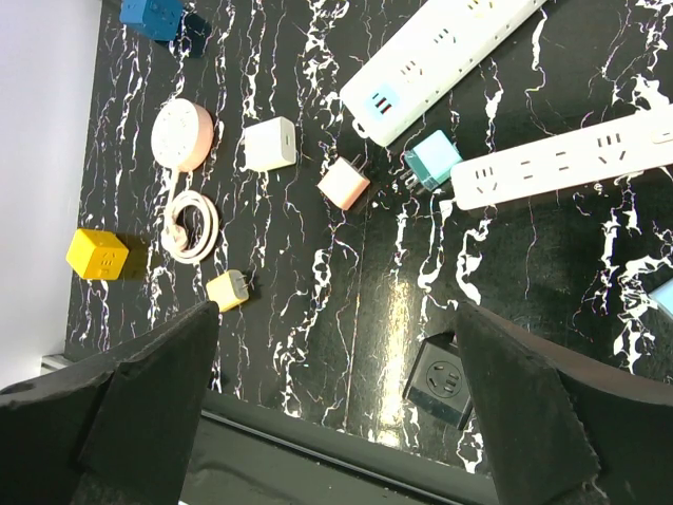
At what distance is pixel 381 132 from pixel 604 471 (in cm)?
39.9

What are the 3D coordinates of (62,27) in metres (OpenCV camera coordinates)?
(-0.509, -0.417, 0.770)

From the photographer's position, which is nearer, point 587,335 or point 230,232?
point 587,335

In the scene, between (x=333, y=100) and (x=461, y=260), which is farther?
(x=333, y=100)

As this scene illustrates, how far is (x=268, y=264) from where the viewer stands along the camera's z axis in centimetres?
53.0

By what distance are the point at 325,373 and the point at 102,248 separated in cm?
41.0

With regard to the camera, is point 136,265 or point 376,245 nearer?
point 376,245

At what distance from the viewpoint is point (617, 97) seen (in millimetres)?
352

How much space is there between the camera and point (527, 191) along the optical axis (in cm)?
35.7

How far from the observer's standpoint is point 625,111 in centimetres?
34.9

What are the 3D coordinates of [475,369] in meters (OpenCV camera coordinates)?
(0.043, 0.036, 0.127)

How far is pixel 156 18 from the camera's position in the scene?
628 mm

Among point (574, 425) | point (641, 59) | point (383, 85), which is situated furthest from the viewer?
point (383, 85)

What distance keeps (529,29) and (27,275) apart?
86.9 cm

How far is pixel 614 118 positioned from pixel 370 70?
236 mm

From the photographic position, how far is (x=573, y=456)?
0.074 metres

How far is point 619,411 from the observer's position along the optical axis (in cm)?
6.1

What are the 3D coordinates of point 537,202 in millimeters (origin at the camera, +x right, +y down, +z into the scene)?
(185, -46, 378)

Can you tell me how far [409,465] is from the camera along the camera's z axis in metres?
0.425

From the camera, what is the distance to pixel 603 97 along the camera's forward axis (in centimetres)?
35.8

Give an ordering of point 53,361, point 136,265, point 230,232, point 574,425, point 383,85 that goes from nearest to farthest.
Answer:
1. point 574,425
2. point 383,85
3. point 230,232
4. point 136,265
5. point 53,361

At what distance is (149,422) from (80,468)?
2.5cm

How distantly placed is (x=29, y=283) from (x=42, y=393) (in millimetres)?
855
